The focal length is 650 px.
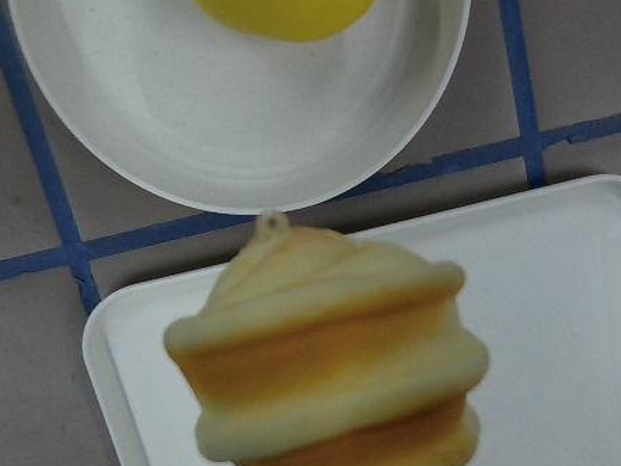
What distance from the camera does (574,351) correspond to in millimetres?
362

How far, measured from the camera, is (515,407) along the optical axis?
36.6 centimetres

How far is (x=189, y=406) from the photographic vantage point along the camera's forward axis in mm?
351

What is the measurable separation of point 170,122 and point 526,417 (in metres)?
0.25

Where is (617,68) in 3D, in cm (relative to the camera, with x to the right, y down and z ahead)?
(15.4, -8.3, 33.5)

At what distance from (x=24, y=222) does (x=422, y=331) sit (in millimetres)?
270

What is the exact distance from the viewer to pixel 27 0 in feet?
0.93

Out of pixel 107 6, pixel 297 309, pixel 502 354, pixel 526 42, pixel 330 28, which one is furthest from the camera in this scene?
pixel 502 354

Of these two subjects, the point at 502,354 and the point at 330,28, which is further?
the point at 502,354

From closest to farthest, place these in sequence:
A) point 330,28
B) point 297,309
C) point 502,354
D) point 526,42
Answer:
point 297,309
point 330,28
point 526,42
point 502,354

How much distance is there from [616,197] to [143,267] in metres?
0.25

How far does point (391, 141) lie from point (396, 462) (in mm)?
213

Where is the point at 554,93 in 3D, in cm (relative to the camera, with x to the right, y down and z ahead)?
(12.3, -7.0, 33.5)

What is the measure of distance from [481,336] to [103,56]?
0.786ft

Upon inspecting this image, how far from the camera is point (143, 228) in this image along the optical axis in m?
0.33

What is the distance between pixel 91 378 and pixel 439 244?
193 millimetres

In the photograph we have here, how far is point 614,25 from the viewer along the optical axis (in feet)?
1.08

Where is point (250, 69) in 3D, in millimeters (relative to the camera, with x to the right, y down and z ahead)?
(-29, -78, 316)

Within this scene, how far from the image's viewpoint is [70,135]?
1.048 ft

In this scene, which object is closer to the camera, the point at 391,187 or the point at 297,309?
the point at 297,309

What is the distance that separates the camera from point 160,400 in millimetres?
349

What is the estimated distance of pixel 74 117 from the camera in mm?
295

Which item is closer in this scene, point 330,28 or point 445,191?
point 330,28
